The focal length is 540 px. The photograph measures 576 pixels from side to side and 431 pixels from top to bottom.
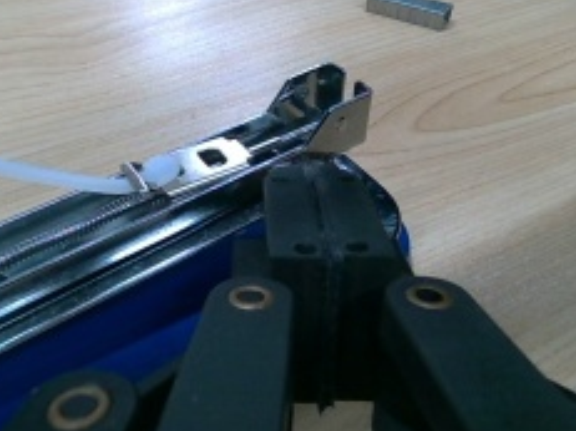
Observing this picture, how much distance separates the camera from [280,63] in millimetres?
206

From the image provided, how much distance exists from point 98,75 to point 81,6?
6.7 centimetres

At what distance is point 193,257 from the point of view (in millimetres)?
89

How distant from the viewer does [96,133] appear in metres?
0.17

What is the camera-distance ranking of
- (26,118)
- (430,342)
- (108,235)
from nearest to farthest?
(430,342) → (108,235) → (26,118)

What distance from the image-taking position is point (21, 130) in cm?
16.7

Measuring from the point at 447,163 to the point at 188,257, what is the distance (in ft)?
0.34

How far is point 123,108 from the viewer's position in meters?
0.18

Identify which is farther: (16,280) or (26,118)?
(26,118)

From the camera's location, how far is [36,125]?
16.9cm

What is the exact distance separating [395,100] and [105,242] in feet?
0.43

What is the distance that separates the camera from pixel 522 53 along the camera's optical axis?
0.726ft

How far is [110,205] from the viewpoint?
0.289 ft

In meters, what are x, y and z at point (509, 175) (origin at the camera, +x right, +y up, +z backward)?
(0.065, 0.012, -0.163)

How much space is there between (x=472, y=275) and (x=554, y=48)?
140mm

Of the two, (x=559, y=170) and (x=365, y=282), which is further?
(x=559, y=170)

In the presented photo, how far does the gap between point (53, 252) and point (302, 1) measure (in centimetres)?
19.7

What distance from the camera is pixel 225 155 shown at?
0.320ft

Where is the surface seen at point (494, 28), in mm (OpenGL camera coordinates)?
(90, 82, -237)

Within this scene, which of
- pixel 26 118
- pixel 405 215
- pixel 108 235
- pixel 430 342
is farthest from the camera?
pixel 26 118

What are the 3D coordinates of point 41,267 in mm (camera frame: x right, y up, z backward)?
(-43, -9, -92)

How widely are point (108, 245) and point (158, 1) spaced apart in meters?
0.19

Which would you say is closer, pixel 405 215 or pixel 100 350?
pixel 100 350
